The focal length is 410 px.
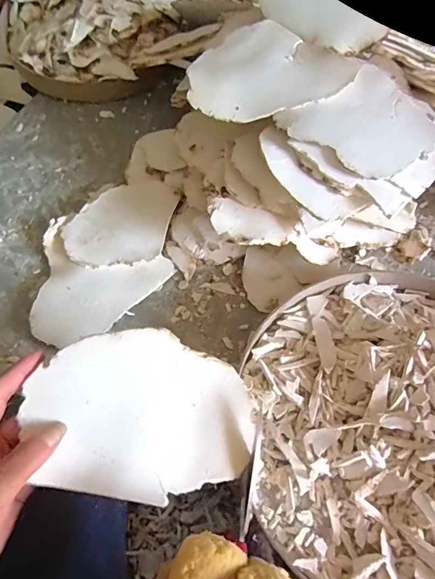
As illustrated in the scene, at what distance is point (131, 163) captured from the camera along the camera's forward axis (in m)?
0.563

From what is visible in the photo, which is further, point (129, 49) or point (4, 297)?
point (129, 49)

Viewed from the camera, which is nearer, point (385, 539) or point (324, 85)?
point (385, 539)

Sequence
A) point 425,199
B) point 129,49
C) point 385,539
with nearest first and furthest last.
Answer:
1. point 385,539
2. point 425,199
3. point 129,49

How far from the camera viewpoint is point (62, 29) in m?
0.618

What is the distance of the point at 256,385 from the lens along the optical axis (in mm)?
395

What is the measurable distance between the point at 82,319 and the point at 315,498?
29.1 centimetres

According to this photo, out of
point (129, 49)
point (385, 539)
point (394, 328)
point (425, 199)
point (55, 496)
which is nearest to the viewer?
point (385, 539)

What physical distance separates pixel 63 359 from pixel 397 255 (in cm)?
39.0

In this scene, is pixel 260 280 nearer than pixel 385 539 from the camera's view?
No

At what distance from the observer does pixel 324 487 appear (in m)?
0.356

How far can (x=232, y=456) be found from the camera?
303mm

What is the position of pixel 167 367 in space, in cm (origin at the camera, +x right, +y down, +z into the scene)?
(-4.1, 6.4, 32.9)

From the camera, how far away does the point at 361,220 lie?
47.5 cm

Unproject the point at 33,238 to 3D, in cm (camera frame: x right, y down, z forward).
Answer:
(-23.6, -6.6, 52.3)

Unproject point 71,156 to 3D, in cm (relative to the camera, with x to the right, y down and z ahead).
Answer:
(-21.4, -19.5, 59.6)

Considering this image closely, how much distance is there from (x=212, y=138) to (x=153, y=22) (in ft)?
0.997

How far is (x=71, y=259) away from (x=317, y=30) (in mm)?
394

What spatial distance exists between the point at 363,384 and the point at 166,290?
23.8 centimetres

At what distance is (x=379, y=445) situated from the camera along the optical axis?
13.73 inches

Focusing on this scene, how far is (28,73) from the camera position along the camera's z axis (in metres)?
0.635

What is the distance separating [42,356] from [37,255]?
0.227 metres

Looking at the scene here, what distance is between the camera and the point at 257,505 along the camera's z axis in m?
0.351
